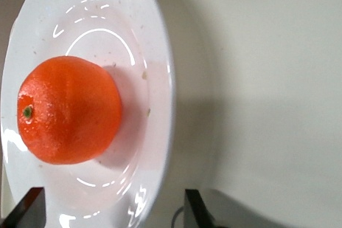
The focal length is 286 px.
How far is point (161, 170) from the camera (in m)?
0.141
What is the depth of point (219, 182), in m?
0.149
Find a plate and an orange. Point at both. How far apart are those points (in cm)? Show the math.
Plate: at (119, 6), depth: about 18.5 cm
Orange: at (68, 110), depth: about 16.0 cm
Offset across the image: about 7.2 cm
Depth offset = 18.5 - 16.0 = 2.5 cm
Straight-line distance = sqrt(offset across the image^2 + depth offset^2) = sqrt(7.2^2 + 2.5^2) = 7.6 cm
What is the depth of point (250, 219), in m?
0.137
